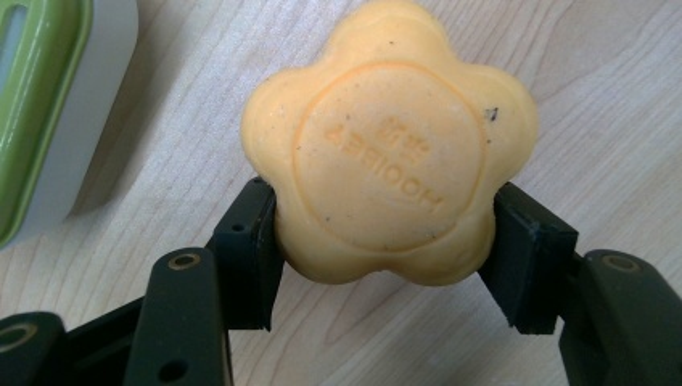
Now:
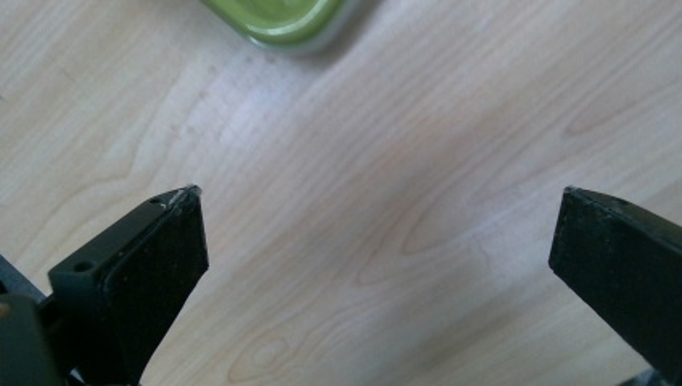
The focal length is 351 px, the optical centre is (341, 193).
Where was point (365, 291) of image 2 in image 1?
out of view
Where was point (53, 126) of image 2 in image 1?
out of view
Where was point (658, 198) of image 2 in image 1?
hidden
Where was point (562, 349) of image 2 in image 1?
out of view
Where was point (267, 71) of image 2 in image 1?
[39, 249]
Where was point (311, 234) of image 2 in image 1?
out of view
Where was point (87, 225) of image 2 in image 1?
out of view
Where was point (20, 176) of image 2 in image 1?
out of view
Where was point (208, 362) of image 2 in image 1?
out of view
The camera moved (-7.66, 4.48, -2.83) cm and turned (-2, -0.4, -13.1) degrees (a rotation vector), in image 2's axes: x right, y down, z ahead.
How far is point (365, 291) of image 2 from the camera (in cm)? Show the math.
In image 1: out of view, so can't triangulate
Estimated depth: about 17.7 cm
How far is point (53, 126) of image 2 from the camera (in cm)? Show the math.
In image 1: out of view, so can't triangulate
Estimated depth: about 17.1 cm
